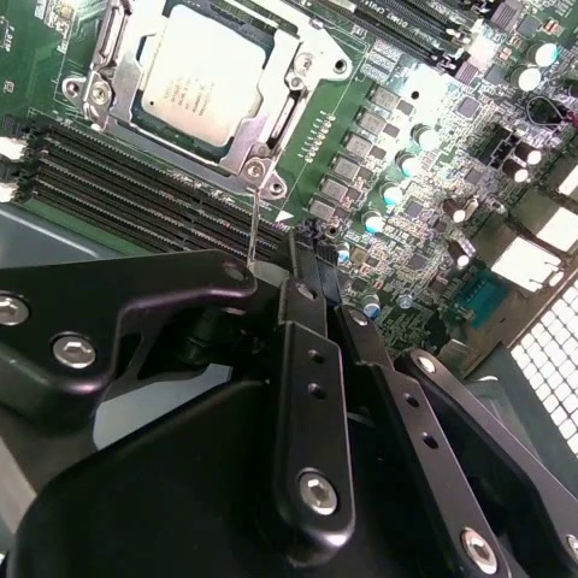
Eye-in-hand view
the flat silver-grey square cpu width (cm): 4.2
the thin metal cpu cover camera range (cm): 19.4
